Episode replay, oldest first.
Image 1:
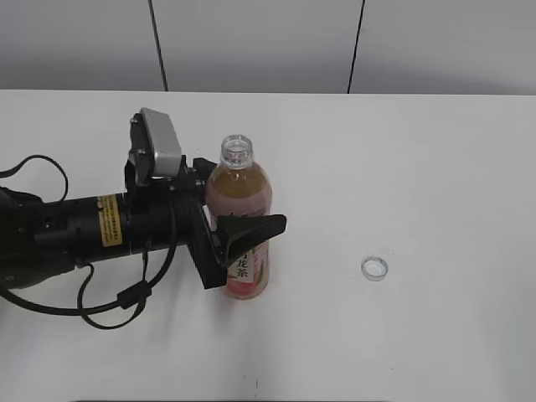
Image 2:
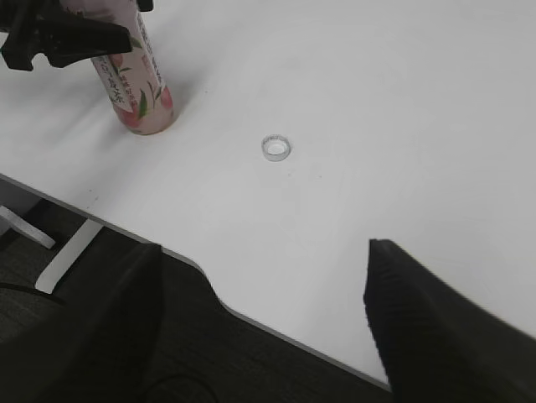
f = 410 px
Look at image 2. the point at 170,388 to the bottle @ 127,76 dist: 83.9cm
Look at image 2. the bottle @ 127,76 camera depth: 39.3cm
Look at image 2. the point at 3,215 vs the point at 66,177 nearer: The point at 66,177
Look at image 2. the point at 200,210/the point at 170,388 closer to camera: The point at 200,210
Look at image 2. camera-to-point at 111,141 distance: 46.6cm
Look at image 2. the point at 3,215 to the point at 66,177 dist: 82.1cm
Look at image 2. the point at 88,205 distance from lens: 42.0cm
